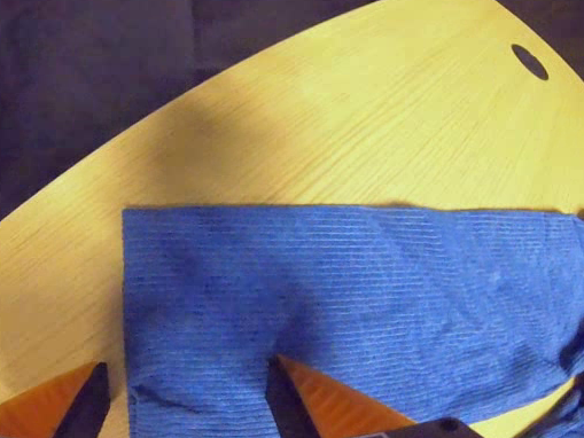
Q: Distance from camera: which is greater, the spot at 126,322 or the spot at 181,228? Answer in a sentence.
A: Of the spot at 126,322 and the spot at 181,228, the one farther from the camera is the spot at 181,228.
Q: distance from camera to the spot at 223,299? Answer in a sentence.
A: The estimated depth of the spot at 223,299 from the camera is 6.3 inches.
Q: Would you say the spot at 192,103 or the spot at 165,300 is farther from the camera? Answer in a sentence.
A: Of the pair the spot at 192,103 and the spot at 165,300, the one farther out is the spot at 192,103.
